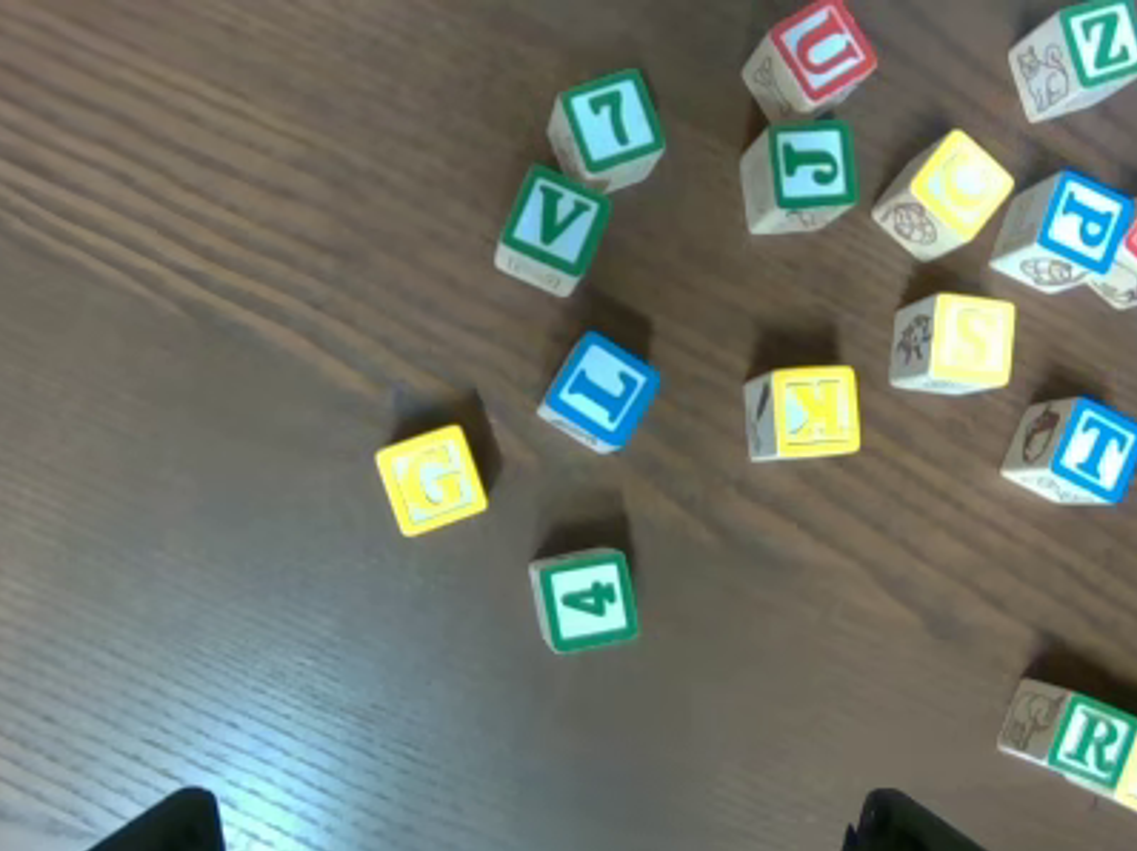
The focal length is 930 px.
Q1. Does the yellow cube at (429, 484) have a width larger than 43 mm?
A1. no

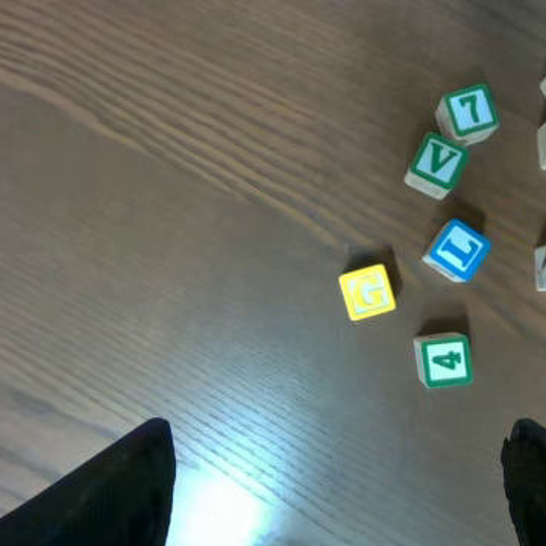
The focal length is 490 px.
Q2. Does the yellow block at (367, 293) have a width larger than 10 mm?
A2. yes

